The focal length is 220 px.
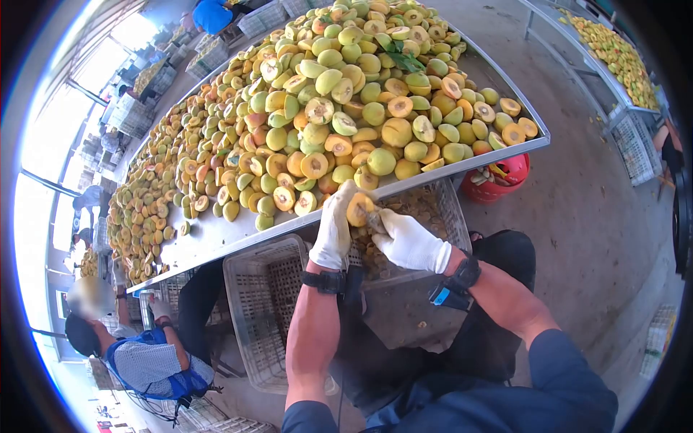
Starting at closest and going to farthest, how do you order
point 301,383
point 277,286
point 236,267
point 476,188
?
point 301,383 < point 476,188 < point 236,267 < point 277,286

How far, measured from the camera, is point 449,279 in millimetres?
307

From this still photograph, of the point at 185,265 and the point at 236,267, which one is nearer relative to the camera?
the point at 185,265

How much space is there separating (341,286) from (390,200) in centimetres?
53.7

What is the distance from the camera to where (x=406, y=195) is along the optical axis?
797mm

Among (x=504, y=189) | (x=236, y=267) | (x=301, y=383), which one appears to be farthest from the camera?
(x=236, y=267)

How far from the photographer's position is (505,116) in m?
0.405

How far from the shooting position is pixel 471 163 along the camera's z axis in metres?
0.387

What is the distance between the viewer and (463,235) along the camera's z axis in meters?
0.540

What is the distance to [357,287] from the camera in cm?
39.1

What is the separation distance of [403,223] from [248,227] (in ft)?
1.450

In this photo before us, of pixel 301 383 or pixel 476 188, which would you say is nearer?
pixel 301 383

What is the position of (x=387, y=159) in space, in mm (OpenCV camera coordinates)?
(71, -136, 452)

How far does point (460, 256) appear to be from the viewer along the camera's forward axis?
0.298 m

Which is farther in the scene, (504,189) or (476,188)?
(476,188)

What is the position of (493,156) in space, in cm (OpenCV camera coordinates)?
(28.8, -13.8, 37.5)

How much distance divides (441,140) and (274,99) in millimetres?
408

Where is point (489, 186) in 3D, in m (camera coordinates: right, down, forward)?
(0.452, -0.123, 0.632)

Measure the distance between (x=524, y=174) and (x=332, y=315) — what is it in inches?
24.66

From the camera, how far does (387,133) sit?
438mm

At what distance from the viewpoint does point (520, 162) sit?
0.505 metres

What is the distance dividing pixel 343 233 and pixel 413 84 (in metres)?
0.407

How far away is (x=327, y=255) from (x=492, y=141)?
42.8 centimetres
